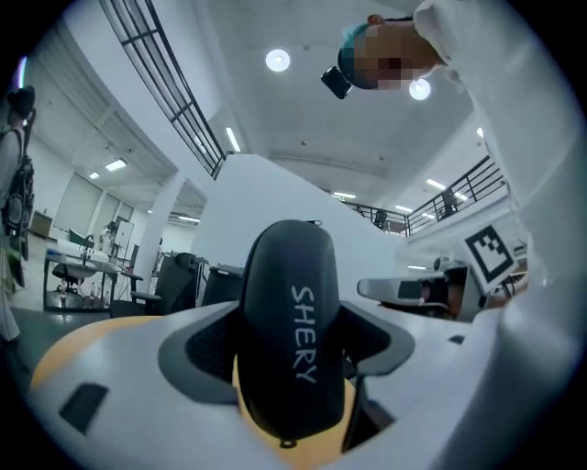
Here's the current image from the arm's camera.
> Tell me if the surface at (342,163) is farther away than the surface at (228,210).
Yes
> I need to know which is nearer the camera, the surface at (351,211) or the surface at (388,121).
The surface at (351,211)
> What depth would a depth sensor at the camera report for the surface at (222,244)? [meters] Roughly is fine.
2.3 metres
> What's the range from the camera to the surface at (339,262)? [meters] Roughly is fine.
2.2 metres
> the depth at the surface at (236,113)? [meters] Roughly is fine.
2.9 metres
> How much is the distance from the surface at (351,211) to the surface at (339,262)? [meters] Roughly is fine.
1.0 metres
